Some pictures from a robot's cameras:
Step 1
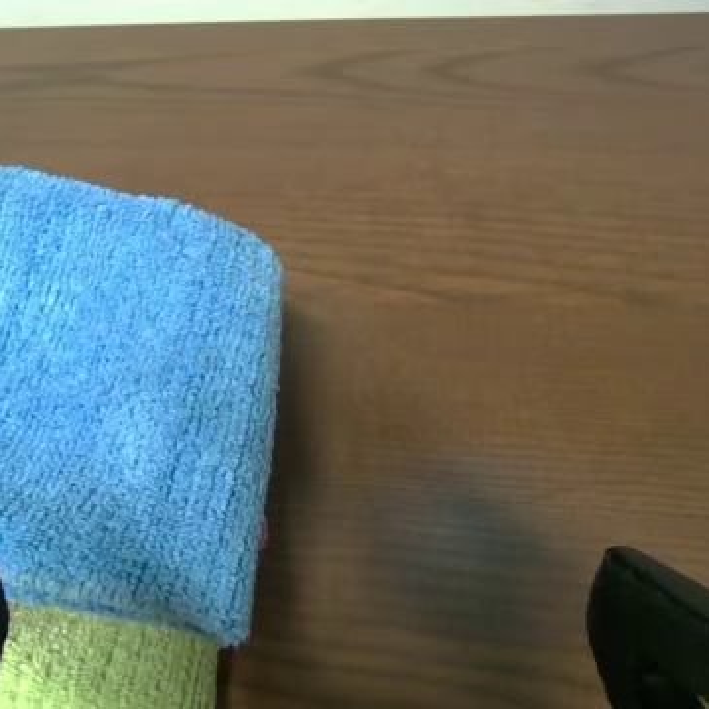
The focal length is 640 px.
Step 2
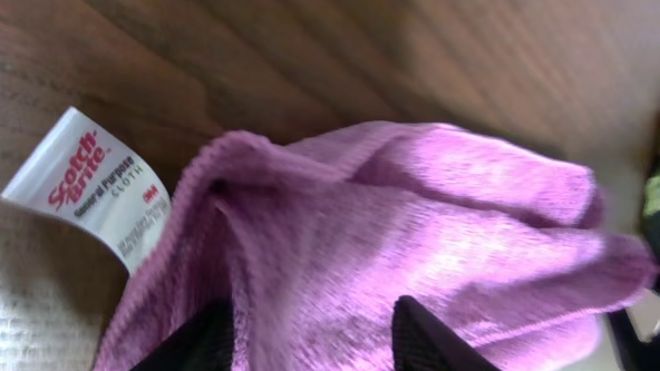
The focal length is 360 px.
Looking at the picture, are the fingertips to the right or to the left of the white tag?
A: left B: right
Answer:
B: right
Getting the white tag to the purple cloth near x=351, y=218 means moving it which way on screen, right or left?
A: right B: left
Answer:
A: right
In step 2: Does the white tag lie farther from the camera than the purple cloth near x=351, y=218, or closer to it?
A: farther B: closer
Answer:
B: closer
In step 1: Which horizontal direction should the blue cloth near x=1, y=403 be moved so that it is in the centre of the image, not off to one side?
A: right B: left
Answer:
A: right
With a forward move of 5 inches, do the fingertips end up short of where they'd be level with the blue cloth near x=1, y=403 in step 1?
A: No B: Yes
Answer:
A: No
